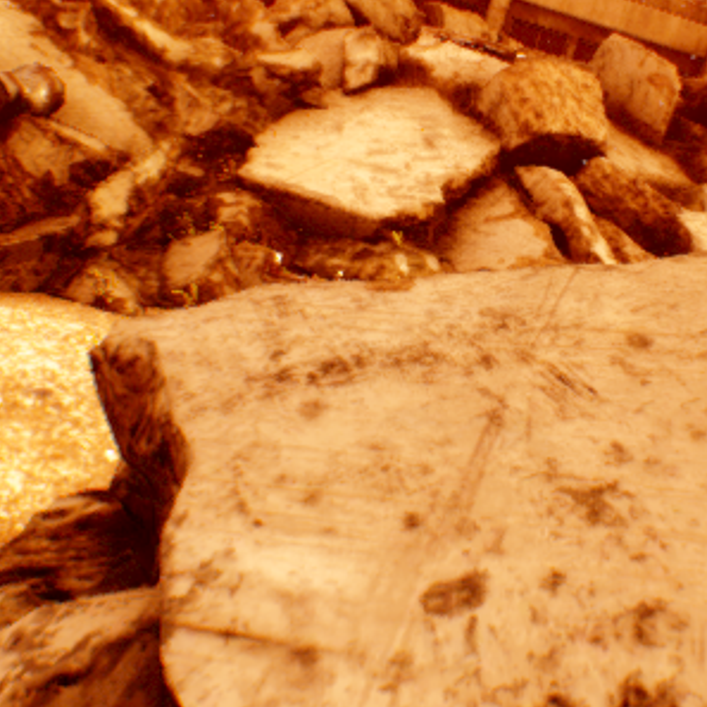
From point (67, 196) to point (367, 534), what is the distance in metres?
6.58

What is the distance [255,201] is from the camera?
8.58 meters

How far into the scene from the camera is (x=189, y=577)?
6.35 ft

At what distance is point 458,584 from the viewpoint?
1.80 meters

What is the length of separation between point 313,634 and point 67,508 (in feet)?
9.08

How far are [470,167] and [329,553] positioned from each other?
7.74 meters

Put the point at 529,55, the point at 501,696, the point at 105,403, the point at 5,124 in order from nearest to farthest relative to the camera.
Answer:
1. the point at 501,696
2. the point at 105,403
3. the point at 5,124
4. the point at 529,55

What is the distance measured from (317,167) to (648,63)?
5.68m

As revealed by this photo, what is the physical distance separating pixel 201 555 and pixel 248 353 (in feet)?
3.06

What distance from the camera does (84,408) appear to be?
205 inches

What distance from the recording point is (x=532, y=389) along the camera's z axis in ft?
7.93

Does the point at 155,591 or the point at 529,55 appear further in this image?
the point at 529,55

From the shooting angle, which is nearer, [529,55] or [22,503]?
[22,503]

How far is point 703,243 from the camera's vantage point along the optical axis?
8445 mm

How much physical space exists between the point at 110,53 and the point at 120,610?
8.67 meters

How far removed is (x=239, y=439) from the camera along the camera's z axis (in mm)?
2373

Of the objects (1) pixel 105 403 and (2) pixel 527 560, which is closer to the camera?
(2) pixel 527 560

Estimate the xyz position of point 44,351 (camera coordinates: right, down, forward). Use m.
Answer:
(-1.99, -0.09, 5.65)

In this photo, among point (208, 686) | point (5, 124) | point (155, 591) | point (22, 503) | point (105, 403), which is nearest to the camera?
point (208, 686)

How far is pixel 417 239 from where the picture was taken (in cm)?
843

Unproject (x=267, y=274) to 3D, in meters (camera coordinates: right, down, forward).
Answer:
(-0.77, -0.80, 7.53)

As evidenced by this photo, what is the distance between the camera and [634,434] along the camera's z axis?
216 centimetres

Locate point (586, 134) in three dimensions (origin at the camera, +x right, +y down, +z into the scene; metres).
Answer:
(3.11, -2.93, 9.53)
